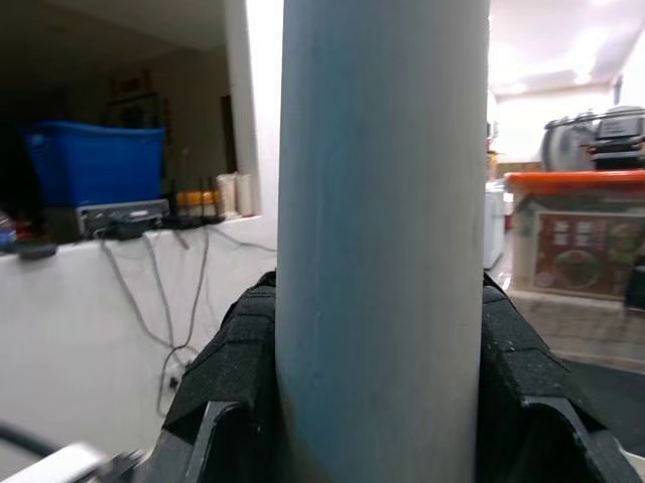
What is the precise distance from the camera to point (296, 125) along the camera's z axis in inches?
2.53

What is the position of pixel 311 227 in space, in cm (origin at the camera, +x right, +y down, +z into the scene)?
(-0.2, -0.2, 6.2)

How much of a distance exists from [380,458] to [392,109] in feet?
0.168

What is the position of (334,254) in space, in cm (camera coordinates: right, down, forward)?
(0.2, 0.2, 6.0)

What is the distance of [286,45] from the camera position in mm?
68

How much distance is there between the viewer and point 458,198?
2.40 inches

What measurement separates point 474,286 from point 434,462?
0.027 metres

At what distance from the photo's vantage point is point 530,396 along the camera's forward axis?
5.7 cm

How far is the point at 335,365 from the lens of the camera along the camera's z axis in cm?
6.1

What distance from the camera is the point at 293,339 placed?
0.064m

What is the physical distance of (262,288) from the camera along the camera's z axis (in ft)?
0.279

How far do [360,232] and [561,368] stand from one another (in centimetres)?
3.7

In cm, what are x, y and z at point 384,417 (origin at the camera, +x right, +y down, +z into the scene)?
(0.9, 2.6, 6.0)

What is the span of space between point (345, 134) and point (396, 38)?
1.5 cm

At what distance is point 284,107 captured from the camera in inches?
2.67

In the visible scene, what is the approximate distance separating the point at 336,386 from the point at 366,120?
3.9 cm

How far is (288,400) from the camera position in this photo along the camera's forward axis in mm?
65
